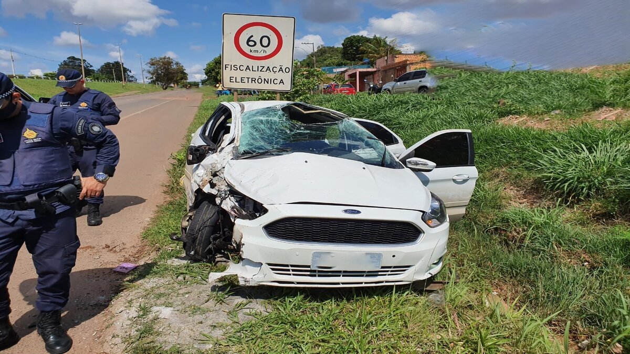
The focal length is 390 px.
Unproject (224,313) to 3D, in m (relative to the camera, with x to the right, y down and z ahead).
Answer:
(-0.67, 1.02, 2.88)

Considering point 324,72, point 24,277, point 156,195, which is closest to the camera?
point 24,277

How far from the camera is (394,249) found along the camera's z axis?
9.18 ft

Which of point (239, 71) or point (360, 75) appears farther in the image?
point (360, 75)

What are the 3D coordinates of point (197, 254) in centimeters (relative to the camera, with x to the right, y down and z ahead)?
(-101, 66, 333)

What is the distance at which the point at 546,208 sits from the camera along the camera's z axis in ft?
14.9

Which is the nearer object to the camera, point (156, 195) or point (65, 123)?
point (65, 123)

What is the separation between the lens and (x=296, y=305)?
116 inches

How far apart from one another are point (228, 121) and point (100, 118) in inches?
68.0

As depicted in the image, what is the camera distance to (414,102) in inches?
397

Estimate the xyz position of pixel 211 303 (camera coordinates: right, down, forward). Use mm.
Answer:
(-797, 982, 2992)

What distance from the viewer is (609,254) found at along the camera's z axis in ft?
11.2

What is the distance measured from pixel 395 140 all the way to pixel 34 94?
3490 cm

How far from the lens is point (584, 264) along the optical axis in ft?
11.3

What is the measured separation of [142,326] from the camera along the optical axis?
2.69m

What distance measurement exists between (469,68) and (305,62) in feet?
42.8

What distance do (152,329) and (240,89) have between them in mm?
4550

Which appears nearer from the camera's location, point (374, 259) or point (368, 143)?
point (374, 259)

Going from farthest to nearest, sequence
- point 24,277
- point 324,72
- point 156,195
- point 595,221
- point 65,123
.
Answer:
point 324,72, point 156,195, point 595,221, point 24,277, point 65,123

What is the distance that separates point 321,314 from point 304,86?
33.6ft

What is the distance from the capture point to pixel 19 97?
93.9 inches

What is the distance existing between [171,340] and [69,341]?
0.66 meters

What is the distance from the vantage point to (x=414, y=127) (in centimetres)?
843
